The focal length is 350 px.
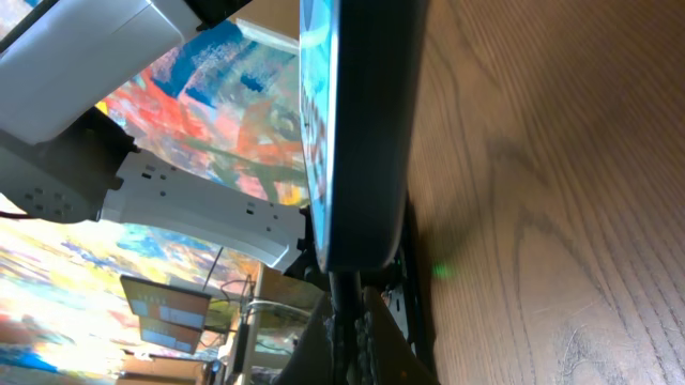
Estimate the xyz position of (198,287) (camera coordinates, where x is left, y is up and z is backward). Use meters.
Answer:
(0.752, -0.515, -1.849)

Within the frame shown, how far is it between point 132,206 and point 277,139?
29.93 inches

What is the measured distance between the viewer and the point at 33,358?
10.097 ft

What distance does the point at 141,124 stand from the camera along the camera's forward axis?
1.02 meters

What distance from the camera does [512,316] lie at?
0.30m

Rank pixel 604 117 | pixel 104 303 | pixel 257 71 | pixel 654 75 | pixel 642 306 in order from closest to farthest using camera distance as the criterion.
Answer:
pixel 642 306 → pixel 654 75 → pixel 604 117 → pixel 257 71 → pixel 104 303

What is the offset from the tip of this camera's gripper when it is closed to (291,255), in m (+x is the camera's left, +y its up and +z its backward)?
(0.052, -0.035, -0.285)

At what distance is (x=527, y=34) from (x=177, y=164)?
106.4cm

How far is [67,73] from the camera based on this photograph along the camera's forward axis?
0.748 feet

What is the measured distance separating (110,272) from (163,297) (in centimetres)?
49.7

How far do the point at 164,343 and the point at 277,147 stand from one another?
1751 mm

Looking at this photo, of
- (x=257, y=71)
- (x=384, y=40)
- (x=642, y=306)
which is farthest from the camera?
(x=257, y=71)

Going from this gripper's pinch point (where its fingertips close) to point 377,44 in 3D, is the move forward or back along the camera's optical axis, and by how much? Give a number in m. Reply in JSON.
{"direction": "back", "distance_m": 0.054}

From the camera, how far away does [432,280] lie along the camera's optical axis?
41.3 centimetres

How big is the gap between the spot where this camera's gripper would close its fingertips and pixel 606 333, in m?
0.23

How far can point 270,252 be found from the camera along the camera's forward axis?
1.243 ft

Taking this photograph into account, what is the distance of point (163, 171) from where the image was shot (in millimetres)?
346

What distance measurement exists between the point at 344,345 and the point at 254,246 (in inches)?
12.51

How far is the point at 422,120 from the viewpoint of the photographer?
1.775 ft

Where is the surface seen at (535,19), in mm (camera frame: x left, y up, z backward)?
(-207, 181, -363)

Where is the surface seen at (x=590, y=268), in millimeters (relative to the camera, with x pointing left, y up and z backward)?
(-180, -56, -246)

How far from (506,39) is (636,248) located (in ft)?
0.91

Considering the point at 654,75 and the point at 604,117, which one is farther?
the point at 604,117

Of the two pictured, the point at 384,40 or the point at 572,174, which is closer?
the point at 384,40

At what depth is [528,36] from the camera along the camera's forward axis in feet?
1.20

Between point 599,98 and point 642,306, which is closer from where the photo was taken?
point 642,306

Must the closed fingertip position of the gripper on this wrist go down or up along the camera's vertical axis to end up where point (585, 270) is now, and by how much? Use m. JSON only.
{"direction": "down", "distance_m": 0.022}
